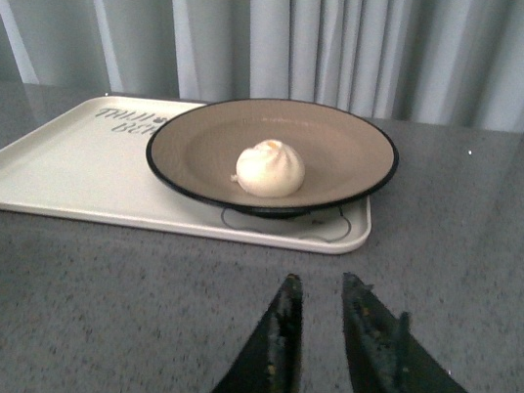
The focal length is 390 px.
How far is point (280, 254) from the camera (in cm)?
31.0
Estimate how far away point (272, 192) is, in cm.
33.4
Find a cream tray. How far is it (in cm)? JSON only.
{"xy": [57, 158], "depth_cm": 43.9}
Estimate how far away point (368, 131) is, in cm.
39.9
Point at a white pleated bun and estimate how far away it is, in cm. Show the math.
Position in the image: (270, 168)
Edge pixels: (240, 155), (300, 185)
Size in pixels = sqrt((300 - 240)^2 + (185 - 155)^2) = 67 px
Physical size ≈ 5.8 cm
Depth = focal length * physical size / size in pixels = 390 * 5.8 / 67 = 33.8 cm
